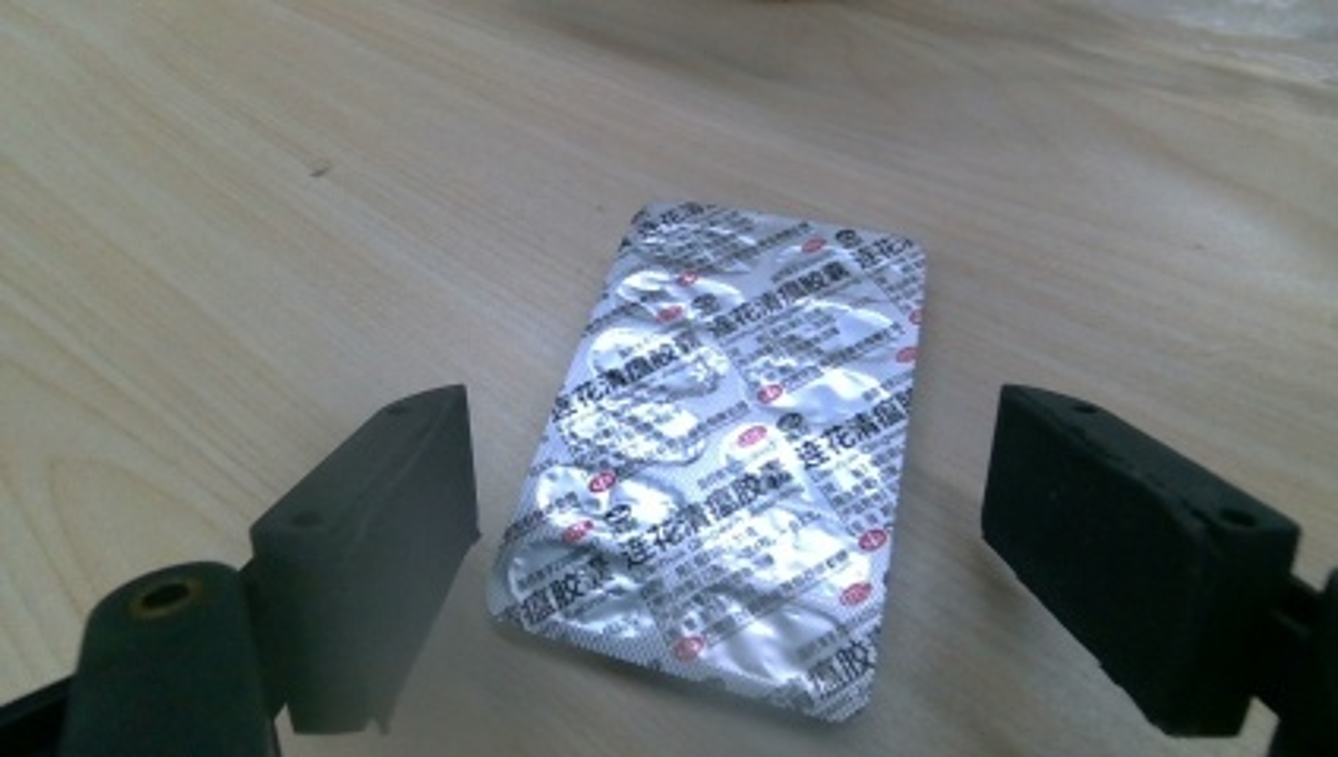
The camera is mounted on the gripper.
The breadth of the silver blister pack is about 57 millimeters.
